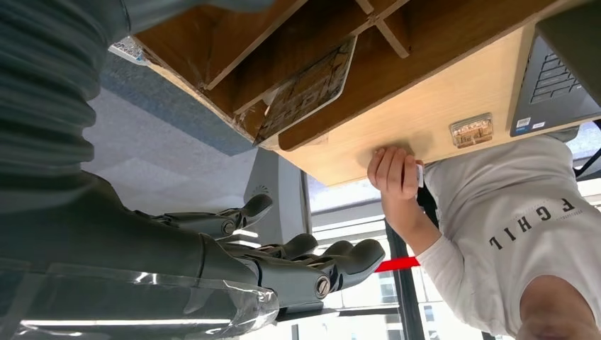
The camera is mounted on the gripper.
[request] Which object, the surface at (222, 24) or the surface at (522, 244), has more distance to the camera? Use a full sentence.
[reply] Comparing the surface at (222, 24) with the surface at (522, 244), the object at greater depth is the surface at (522, 244).
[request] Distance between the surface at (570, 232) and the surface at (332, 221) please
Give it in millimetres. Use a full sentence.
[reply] The distance separating the surface at (570, 232) and the surface at (332, 221) is roughly 3057mm.
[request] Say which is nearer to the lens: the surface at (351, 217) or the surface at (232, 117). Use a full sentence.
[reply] Of the surface at (351, 217) and the surface at (232, 117), the lower depth value goes to the surface at (232, 117).
